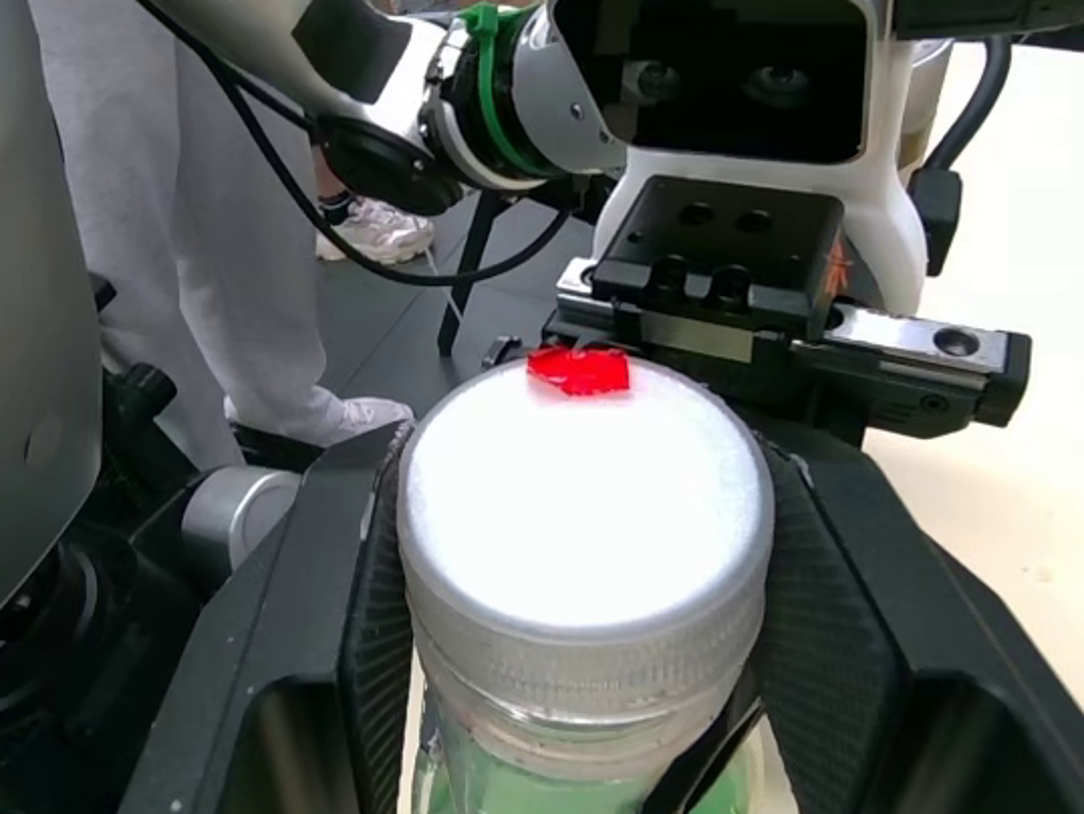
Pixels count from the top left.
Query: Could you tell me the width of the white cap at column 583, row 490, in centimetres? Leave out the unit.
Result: 3.5
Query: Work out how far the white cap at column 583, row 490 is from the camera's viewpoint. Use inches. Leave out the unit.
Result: 3.1
